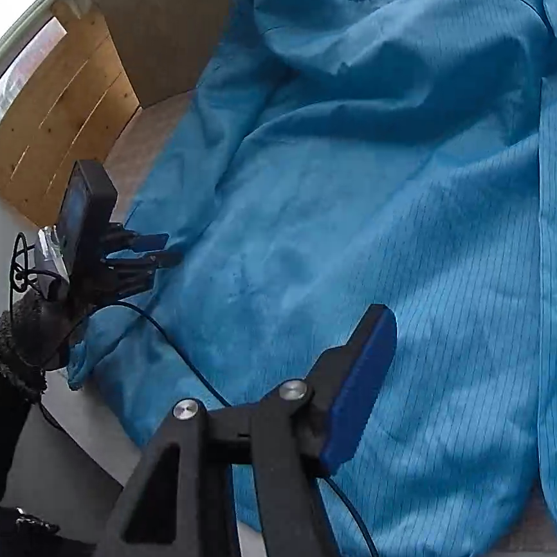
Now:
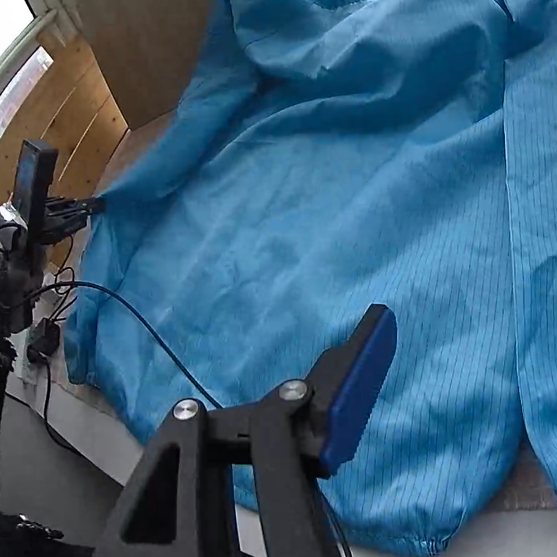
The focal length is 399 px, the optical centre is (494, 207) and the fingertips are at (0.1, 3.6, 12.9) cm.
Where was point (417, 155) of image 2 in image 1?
[444, 177]
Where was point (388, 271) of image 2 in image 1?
[407, 304]
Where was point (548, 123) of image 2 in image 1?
out of view
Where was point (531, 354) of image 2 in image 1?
[552, 408]
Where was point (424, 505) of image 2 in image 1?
[432, 546]
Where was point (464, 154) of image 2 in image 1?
[495, 181]
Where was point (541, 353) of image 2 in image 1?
out of view
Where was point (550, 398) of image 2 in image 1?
out of view
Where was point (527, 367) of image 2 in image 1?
[548, 421]
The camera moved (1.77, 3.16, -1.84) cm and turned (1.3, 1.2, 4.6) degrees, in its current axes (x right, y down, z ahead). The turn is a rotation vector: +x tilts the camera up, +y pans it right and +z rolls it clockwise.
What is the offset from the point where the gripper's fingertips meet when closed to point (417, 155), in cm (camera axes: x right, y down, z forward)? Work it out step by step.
Same point in image 1: (444, 177)
Lens distortion: small
Without the rotation = (444, 177) rotated by (-1.3, -1.2, -4.6) degrees = (434, 190)
Parallax in y = 190 - 155 = 35 px
Pixels from centre = 190 - 207 = -17 px
Depth = (focal length * move down - pixels from centre * move ahead) / parallax = (399 * 3.16 - (-17) * (-1.84)) / 35 = (1260.84 - 31.28) / 35 = 1229.56 / 35 = 35.1 cm
Right of the camera = (x - centre x) * depth / focal length = (417 - 494) * 35.1 / 399 = -6.8 cm
Down from the camera = (y - centre y) * depth / focal length = (155 - 207) * 35.1 / 399 = -4.6 cm
From the fingertips = (right, down, depth) - fingertips = (-6.8, -4.6, 35.1) - (0.1, 3.6, 12.9) = (-6.9, -8.2, 22.2) cm
Between the fingers? no
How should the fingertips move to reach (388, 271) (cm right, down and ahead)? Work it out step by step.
Same point in image 1: (407, 304)
Lens distortion: small
Without the rotation = (407, 304) rotated by (-1.3, -1.2, -4.6) degrees = (406, 321)
Parallax in y = 321 - 271 = 50 px
Pixels from centre = 321 - 207 = 114 px
Depth = (focal length * move down - pixels from centre * move ahead) / parallax = (399 * 3.16 - 114 * (-1.84)) / 50 = (1260.84 - (-209.76)) / 50 = 1470.6 / 50 = 29.4 cm
Right of the camera: about -8.0 cm
Down from the camera: about 4.9 cm
From the fingertips = (right, down, depth) - fingertips = (-8.0, 4.9, 29.4) - (0.1, 3.6, 12.9) = (-8.1, 1.3, 16.5) cm
Between the fingers? no
